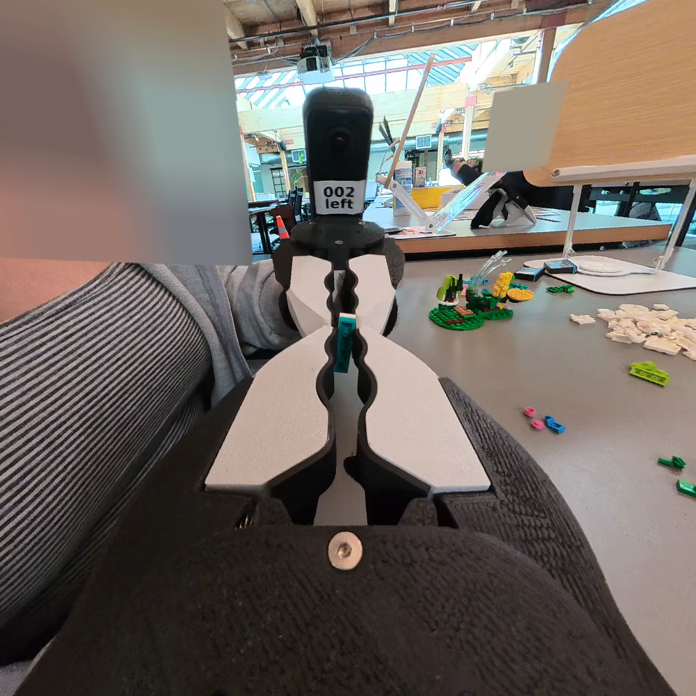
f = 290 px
Pixel 124,473 sits 19.7 cm from the camera.
Pixel 396,256 has a depth from the camera of 20.7 cm.
Pixel 685,559 has a depth from the camera of 14.1 cm.
Of pixel 239,327 and pixel 0,639, the more distant from the viewpoint is pixel 239,327.
As the crow flies, pixel 0,639 to pixel 685,559 is 33.0 cm.
The z-distance from the camera to pixel 637,213 is 210.2 cm.
Pixel 239,327 lies at a distance from pixel 124,473 of about 20.2 cm.
